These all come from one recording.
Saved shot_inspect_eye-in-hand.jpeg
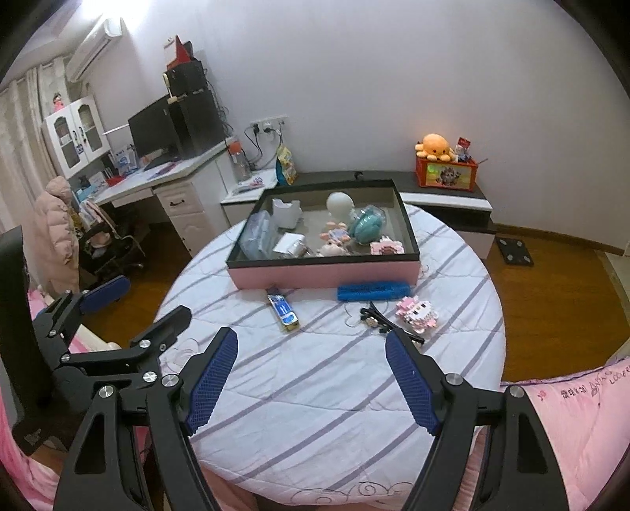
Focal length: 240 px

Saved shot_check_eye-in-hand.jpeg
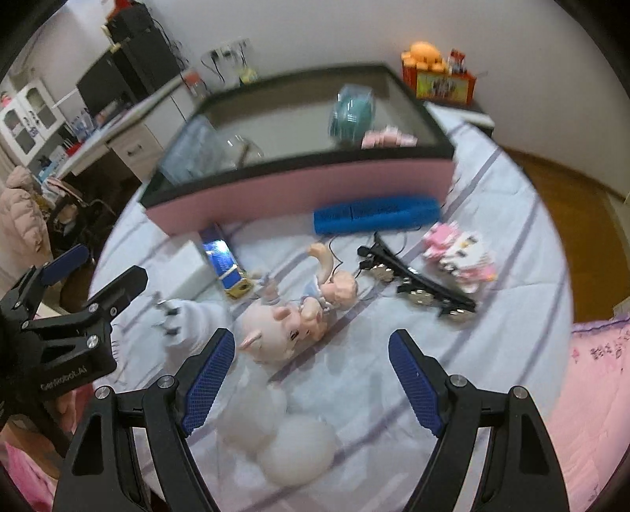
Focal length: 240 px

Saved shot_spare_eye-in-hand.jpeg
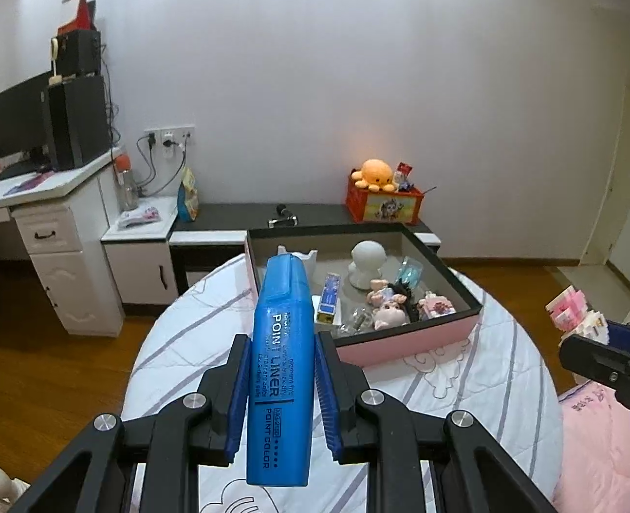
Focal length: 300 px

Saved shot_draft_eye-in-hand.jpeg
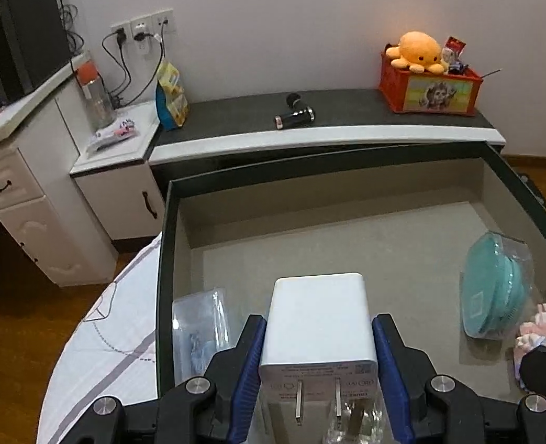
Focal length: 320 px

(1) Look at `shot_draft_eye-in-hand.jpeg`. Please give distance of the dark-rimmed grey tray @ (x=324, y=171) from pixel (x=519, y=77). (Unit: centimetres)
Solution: About 141.7 centimeters apart.
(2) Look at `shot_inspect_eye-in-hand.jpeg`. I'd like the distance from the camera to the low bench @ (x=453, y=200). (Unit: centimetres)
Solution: It's about 99.7 centimeters away.
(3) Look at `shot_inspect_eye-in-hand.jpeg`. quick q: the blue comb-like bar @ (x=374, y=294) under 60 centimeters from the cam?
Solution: Yes.
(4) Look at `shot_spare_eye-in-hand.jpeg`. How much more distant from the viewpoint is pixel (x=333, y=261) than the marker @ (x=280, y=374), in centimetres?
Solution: Roughly 39.1 centimeters farther from the camera.
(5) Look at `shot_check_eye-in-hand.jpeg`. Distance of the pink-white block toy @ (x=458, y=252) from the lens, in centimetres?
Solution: Depth: 13.3 centimeters.
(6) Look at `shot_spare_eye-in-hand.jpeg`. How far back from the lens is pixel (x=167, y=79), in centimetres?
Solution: Estimated at 102.2 centimeters.
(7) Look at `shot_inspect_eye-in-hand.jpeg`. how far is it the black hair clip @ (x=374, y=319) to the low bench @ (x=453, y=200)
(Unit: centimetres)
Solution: About 101.6 centimeters.
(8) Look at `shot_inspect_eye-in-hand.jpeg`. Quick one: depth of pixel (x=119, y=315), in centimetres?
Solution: Its depth is about 135.4 centimeters.
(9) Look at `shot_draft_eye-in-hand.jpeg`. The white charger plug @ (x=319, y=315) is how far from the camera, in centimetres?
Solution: 11.2 centimeters or so.
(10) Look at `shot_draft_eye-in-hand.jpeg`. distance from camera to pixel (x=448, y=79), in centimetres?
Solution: About 86.9 centimeters.
